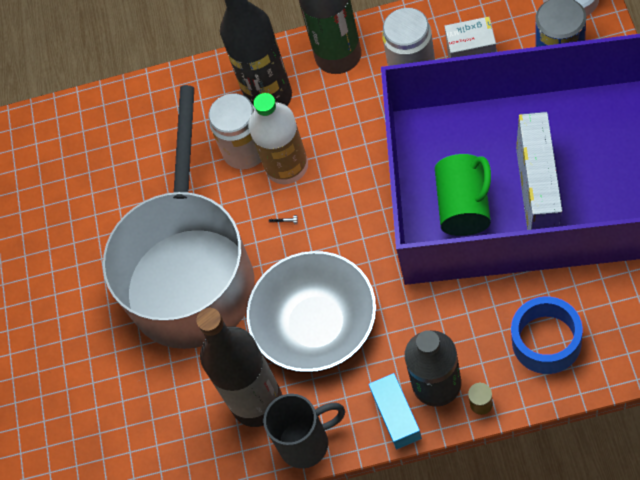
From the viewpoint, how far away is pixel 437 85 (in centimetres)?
198.6

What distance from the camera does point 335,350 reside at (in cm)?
187.7

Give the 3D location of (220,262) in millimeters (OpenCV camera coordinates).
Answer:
(-149, 34, 1974)

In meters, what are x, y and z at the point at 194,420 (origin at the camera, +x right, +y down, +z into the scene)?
(-0.178, 0.256, 1.873)

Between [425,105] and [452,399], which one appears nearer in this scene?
[452,399]

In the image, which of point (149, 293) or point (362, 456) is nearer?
point (362, 456)

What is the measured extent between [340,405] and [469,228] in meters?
0.336

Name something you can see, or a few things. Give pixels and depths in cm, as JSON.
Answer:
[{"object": "mug", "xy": [295, 424], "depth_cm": 184.3}, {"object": "block", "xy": [395, 411], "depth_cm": 179.5}]

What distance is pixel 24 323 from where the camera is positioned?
78.08 inches

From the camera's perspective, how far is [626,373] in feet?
5.929

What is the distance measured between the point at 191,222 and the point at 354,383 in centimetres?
35.4

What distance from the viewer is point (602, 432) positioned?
2.660 m

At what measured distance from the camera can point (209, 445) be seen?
1853 mm

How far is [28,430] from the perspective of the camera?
1.905 m

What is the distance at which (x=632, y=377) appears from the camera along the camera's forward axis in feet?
5.916

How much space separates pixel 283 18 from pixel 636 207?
1.516 m

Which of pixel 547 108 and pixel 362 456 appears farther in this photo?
pixel 547 108

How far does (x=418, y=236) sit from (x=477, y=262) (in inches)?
4.68
